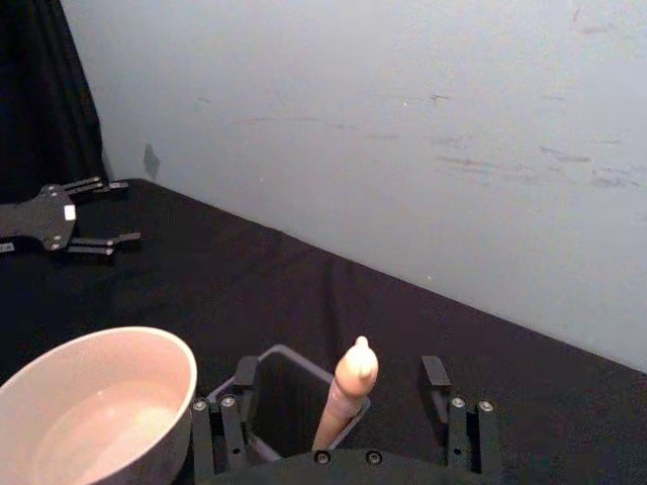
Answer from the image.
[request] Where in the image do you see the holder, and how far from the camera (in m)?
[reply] (288,395), 0.220 m
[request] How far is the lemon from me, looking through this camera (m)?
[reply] I'd need a view that shows the lemon, and this one doesn't.
